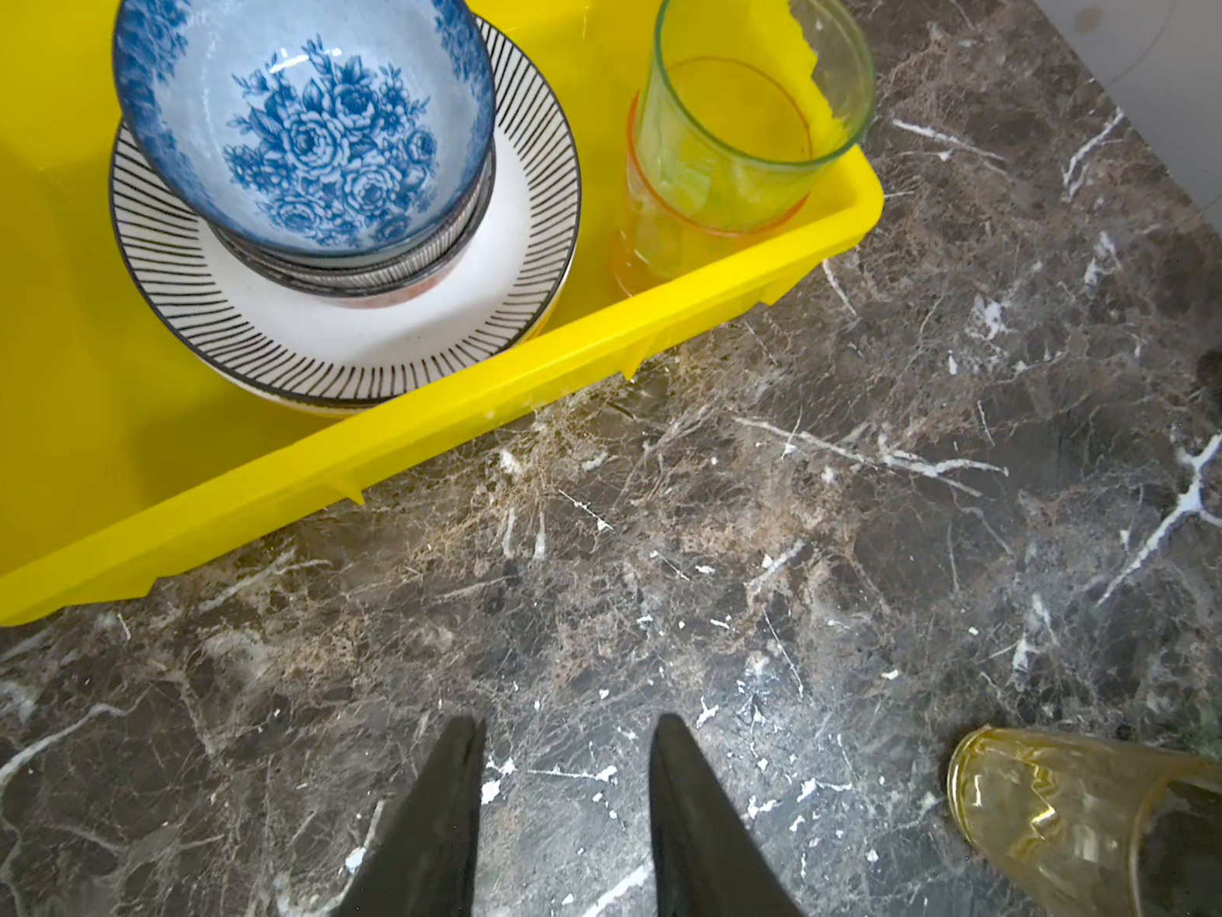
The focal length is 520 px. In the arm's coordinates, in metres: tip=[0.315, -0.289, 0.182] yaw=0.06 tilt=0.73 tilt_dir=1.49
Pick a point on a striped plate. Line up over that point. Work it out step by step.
Striped plate: at (320, 357)
Going straight down, the gripper lands at: (518, 656)
Error right in the image ≈ -0.094 m
Error up in the image ≈ 0.126 m
Image right, in the arm's axes = (cos(yaw), sin(yaw)) = (cos(0.06), sin(0.06)) = (0.998, 0.060)
Image up, in the arm's axes = (-sin(yaw), cos(yaw)) = (-0.060, 0.998)
Move = error right · image right + error up · image up = -0.094 · (0.998, 0.060) + 0.126 · (-0.060, 0.998) = (-0.101, 0.120) m
Target = tip + move = (0.315, -0.289) + (-0.101, 0.120) = (0.214, -0.169) m
Distance to move = √((-0.101)² + 0.120²) = 0.157 m
Lined up to begin with (within 0.02 m)? 0.157 ≥ 0.02, so no
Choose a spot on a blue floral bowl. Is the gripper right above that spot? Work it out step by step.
Blue floral bowl: at (310, 102)
Going straight down, the gripper lands at: (518, 656)
Error right in the image ≈ -0.093 m
Error up in the image ≈ 0.211 m
Image right, in the arm's axes = (cos(yaw), sin(yaw)) = (cos(0.06), sin(0.06)) = (0.998, 0.060)
Image up, in the arm's axes = (-sin(yaw), cos(yaw)) = (-0.060, 0.998)
Move = error right · image right + error up · image up = -0.093 · (0.998, 0.060) + 0.211 · (-0.060, 0.998) = (-0.105, 0.205) m
Target = tip + move = (0.315, -0.289) + (-0.105, 0.205) = (0.210, -0.084) m
Distance to move = √((-0.105)² + 0.205²) = 0.230 m
Lined up (within 0.02 m)? 0.230 ≥ 0.02, so no
